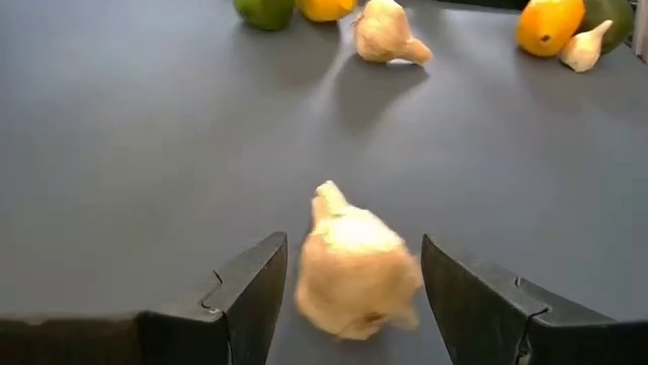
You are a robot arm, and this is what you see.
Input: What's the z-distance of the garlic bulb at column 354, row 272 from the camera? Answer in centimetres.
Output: Approximately 10.7 centimetres
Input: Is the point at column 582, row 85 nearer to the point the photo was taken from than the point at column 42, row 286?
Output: Nope
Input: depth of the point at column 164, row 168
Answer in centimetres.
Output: Approximately 16.5 centimetres
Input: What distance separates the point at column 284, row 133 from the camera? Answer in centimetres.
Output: Approximately 19.2 centimetres
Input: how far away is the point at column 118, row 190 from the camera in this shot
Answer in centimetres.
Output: Approximately 15.3 centimetres
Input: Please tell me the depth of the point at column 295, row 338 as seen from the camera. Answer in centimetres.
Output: Approximately 12.6 centimetres
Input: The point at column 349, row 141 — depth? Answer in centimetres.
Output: Approximately 19.7 centimetres
